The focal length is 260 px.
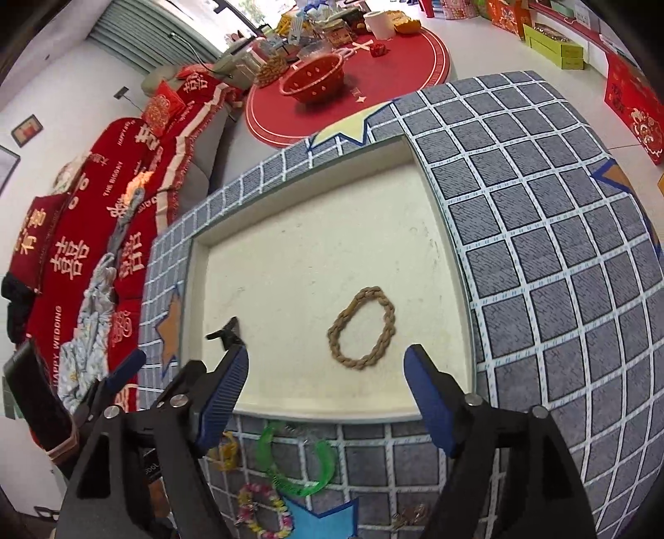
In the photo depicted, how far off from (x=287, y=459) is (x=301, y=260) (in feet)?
0.608

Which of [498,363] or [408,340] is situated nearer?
[498,363]

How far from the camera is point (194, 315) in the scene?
0.932ft

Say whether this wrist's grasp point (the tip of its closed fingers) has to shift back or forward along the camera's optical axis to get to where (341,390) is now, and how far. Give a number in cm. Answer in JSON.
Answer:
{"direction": "forward", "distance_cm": 5.3}

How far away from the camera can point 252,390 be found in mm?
224

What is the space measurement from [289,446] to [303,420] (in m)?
0.062

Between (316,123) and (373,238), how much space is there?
431 millimetres

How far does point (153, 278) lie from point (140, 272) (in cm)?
56.8

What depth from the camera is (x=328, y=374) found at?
0.191 m

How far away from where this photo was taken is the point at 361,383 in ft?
0.579

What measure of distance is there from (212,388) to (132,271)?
106.1 centimetres

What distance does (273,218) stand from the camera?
0.890 feet

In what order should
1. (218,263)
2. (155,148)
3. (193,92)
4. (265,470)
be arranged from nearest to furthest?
(265,470) → (218,263) → (193,92) → (155,148)

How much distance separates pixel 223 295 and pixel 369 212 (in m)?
0.188

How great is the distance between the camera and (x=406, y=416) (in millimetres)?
127

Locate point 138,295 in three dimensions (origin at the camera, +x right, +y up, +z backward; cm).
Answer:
(-72.6, -4.8, -79.9)

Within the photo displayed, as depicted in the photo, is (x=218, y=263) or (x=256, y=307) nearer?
(x=256, y=307)

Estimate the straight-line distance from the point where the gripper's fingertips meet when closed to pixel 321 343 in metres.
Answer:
0.073

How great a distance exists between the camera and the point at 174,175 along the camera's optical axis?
40.01 inches

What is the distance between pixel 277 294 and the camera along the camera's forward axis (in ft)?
0.779

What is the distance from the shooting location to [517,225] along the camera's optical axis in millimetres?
148

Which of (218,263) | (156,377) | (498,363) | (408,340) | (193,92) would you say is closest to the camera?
(498,363)

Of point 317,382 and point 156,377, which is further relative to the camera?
point 156,377

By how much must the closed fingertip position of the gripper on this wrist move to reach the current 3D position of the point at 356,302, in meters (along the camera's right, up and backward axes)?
(0.022, 0.022, -0.061)

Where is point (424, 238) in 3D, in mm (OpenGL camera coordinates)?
(76, 35, -183)

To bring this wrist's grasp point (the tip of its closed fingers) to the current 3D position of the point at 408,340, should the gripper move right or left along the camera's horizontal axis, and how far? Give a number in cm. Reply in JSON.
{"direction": "right", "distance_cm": 5.7}

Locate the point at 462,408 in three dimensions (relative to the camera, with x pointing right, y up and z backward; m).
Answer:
(0.044, -0.040, -0.066)
